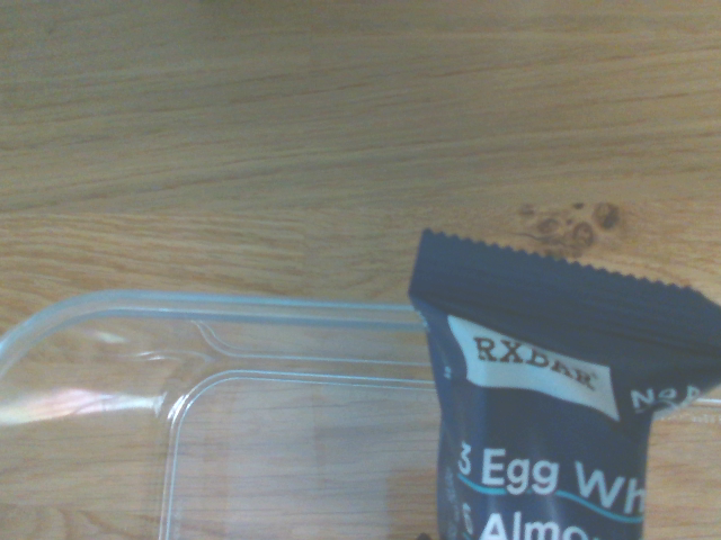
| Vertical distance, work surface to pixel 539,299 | 87 mm |
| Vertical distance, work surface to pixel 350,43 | 0 mm |
